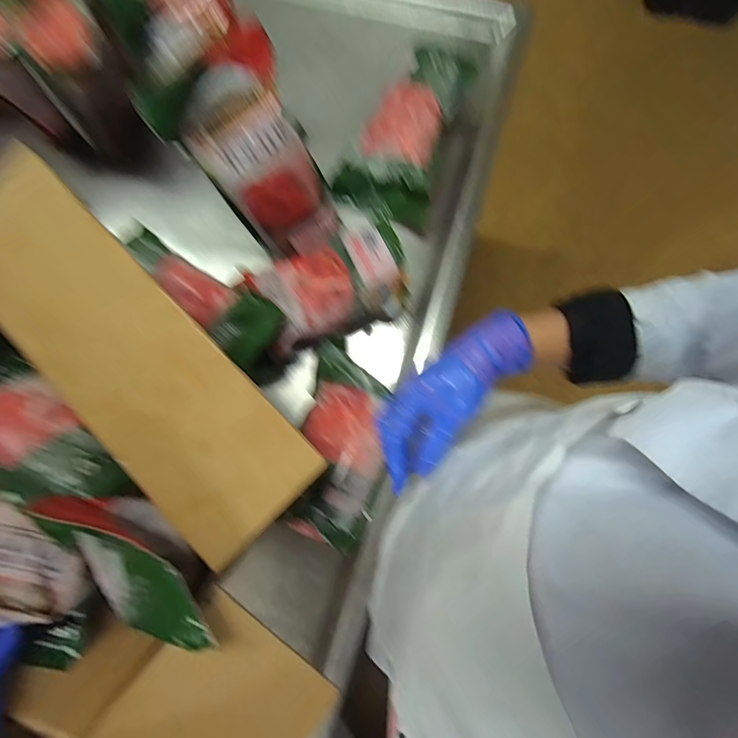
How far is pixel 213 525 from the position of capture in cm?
32.4

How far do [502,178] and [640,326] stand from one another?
1.32 meters

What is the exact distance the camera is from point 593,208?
55.84 inches

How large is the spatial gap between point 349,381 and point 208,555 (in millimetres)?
246

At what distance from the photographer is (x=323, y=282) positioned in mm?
492

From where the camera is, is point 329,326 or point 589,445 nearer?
point 589,445

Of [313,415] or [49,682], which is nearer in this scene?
[49,682]

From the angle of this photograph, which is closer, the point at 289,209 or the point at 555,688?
the point at 555,688

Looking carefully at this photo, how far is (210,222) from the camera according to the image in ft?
1.94

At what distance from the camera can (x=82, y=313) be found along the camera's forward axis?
344 millimetres

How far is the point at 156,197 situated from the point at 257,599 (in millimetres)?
589

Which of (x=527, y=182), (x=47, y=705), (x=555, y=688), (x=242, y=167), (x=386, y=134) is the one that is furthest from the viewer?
(x=527, y=182)

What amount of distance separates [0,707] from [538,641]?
1.329ft

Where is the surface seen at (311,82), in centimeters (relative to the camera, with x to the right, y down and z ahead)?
(-9.3, -46.3, 63.4)

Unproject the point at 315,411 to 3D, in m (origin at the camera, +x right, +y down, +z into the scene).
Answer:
(-0.068, 0.054, 0.498)

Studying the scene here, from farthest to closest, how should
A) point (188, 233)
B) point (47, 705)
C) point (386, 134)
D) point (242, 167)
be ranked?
point (188, 233)
point (386, 134)
point (242, 167)
point (47, 705)

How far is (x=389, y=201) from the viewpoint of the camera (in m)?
0.57

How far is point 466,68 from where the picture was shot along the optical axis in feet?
1.78

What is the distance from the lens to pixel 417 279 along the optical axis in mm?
555

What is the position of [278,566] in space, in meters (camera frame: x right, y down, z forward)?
(-0.117, 0.255, 0.508)

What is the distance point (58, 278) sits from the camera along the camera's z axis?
349 millimetres

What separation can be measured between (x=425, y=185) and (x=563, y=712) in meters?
0.54

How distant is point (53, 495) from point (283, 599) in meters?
0.29
